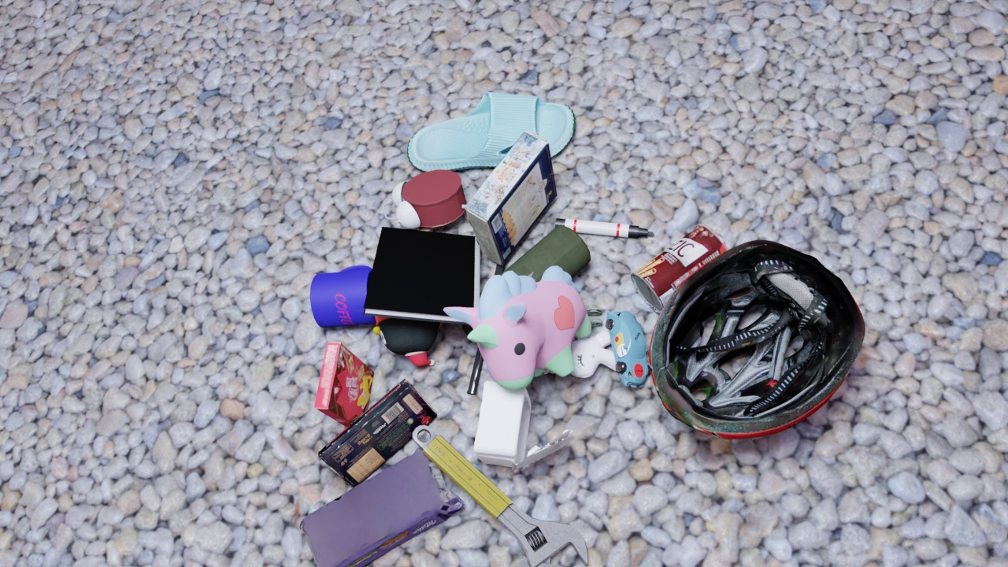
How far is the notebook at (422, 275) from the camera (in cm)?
101.2
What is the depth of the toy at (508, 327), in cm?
91.4
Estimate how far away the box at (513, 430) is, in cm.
92.8
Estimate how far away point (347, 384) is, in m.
0.964
